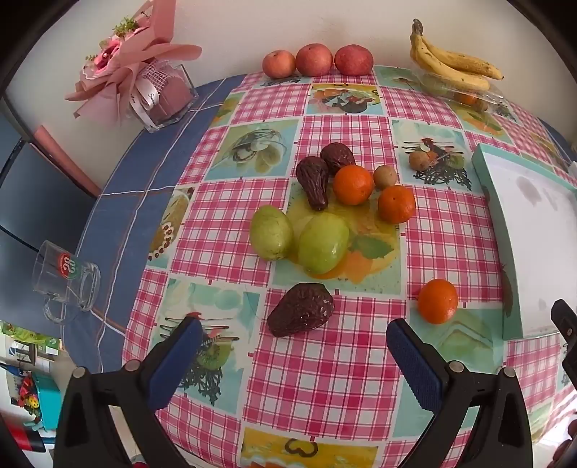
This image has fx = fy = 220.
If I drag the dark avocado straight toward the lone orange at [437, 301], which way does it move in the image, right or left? Right.
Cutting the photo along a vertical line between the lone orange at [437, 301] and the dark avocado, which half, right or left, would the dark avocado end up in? Left.
